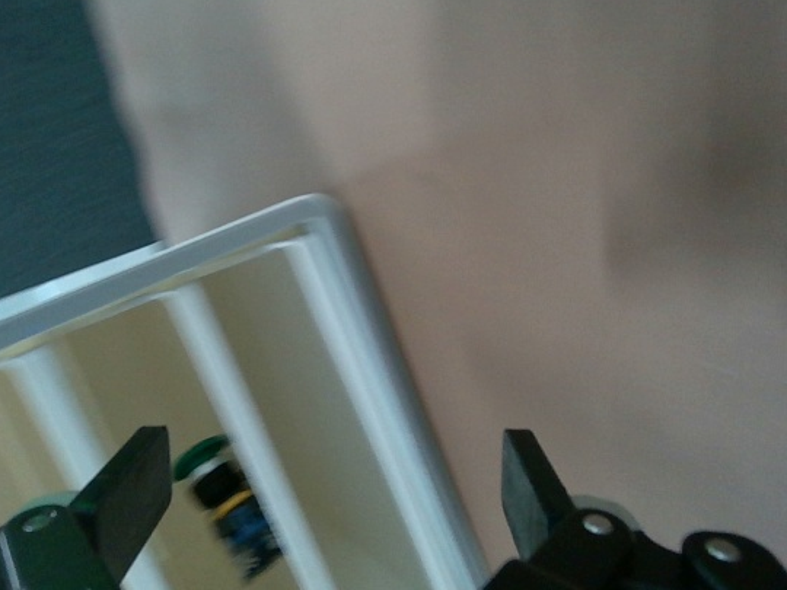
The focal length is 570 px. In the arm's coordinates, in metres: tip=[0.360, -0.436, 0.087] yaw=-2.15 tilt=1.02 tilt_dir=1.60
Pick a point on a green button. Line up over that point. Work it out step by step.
Green button: at (226, 500)
Where the gripper would land: (542, 326)
Offset right in the image ≈ -0.090 m
Offset up in the image ≈ -0.123 m
Image right, in the arm's axes = (cos(yaw), sin(yaw)) = (cos(-2.15), sin(-2.15)) = (-0.547, -0.837)
Image up, in the arm's axes = (-sin(yaw), cos(yaw)) = (0.837, -0.547)
Move = offset right × image right + offset up × image up = -0.090 × (-0.547, -0.837) + (-0.123) × (0.837, -0.547) = (-0.054, 0.143) m
Goal = tip + move = (0.360, -0.436) + (-0.054, 0.143) = (0.306, -0.293) m
Length of the move = √((-0.054)² + 0.143²) = 0.153 m
Lined up to begin with (within 0.02 m)? 0.153 ≥ 0.02, so no
